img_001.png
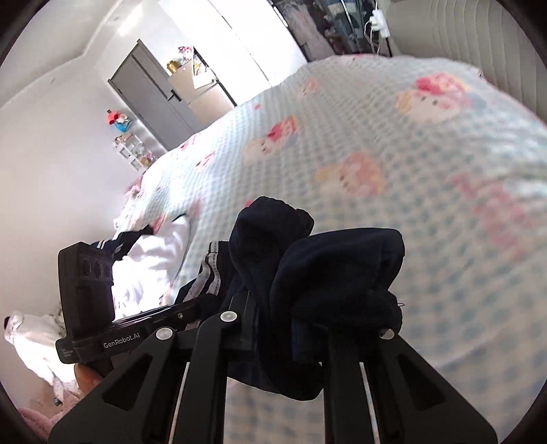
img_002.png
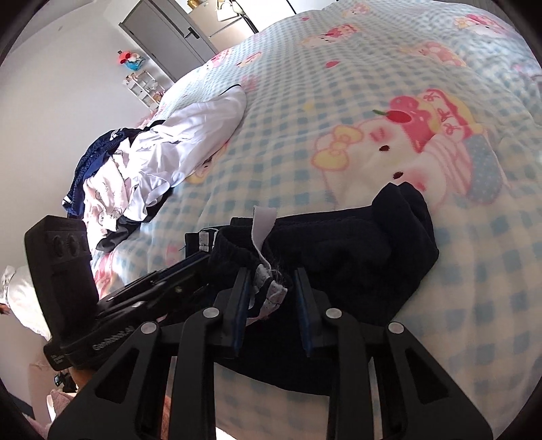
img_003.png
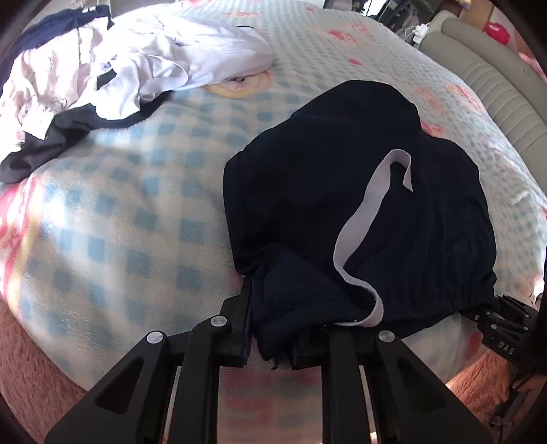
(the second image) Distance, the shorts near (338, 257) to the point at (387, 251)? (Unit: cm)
3.0 cm
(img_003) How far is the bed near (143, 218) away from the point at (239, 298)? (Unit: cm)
7.4 cm
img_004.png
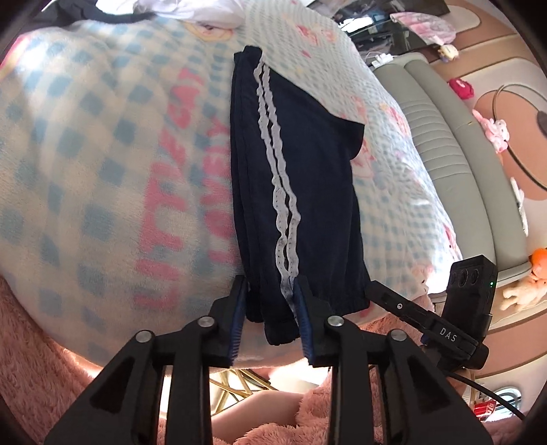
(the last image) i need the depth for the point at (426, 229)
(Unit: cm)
40.8 cm
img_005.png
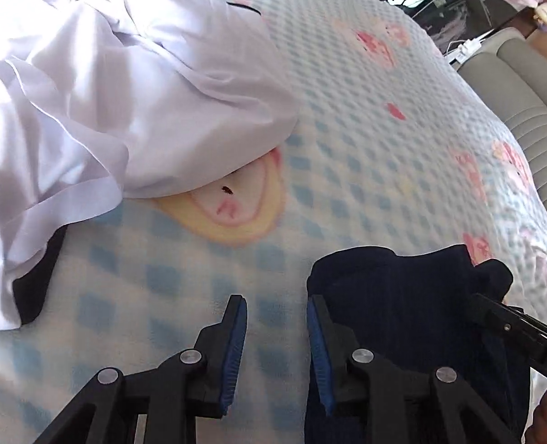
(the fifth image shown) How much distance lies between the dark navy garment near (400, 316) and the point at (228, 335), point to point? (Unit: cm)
11.8 cm
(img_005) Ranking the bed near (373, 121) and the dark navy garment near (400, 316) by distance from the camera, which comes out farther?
the bed
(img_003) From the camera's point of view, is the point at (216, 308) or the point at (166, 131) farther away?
the point at (166, 131)
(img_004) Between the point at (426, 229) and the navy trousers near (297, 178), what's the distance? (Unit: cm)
43.4 cm
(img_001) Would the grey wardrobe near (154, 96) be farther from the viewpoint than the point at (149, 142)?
no
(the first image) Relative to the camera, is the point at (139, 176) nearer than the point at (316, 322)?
no
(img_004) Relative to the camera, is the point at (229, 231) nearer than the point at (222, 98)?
yes
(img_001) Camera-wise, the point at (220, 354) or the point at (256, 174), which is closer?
the point at (220, 354)
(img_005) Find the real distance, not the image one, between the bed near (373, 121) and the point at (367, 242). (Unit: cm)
18.9 cm
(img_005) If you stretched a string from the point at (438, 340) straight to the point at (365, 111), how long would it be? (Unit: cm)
27.5 cm
